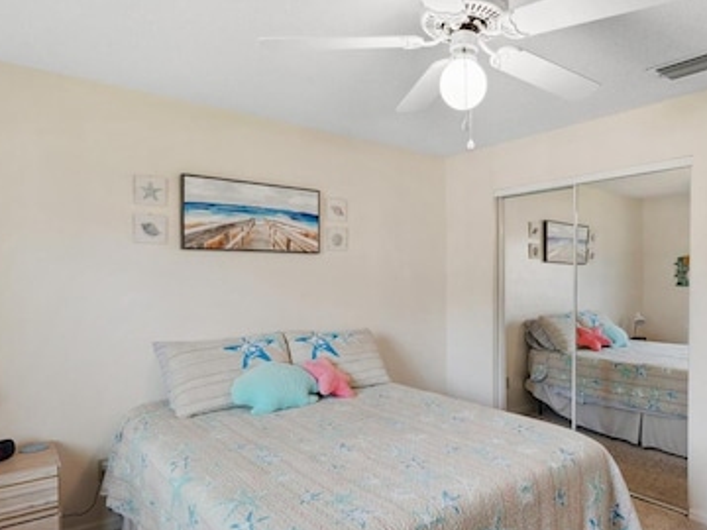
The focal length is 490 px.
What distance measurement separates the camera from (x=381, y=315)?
381cm

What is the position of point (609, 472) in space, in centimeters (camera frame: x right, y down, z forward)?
(107, 86, 187)

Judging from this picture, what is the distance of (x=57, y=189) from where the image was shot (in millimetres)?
2819

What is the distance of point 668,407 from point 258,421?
2372 mm

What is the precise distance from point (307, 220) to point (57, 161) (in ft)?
4.47

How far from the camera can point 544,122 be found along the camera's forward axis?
3.13 meters

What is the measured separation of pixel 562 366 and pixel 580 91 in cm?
221

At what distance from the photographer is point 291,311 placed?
3441mm

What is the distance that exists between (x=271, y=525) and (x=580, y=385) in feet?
8.37

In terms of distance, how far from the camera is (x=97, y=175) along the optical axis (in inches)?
115

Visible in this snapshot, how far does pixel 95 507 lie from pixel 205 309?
1141 mm

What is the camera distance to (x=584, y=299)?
3.18m

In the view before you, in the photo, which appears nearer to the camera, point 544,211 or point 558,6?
point 558,6

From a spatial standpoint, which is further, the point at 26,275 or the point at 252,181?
the point at 252,181

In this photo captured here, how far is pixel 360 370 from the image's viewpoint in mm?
3155

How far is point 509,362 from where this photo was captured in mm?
3721

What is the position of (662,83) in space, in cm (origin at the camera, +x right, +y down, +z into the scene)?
(164, -96, 237)

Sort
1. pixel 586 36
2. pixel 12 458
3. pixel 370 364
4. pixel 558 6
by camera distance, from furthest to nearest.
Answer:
pixel 370 364, pixel 12 458, pixel 586 36, pixel 558 6

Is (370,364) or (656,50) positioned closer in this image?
(656,50)

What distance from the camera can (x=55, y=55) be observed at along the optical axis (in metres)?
2.61

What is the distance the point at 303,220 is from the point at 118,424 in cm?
158

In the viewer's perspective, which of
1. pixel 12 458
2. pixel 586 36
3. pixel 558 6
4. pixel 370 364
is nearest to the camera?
pixel 558 6

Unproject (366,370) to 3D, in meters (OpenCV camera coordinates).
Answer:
(0.11, 0.67, 3.17)
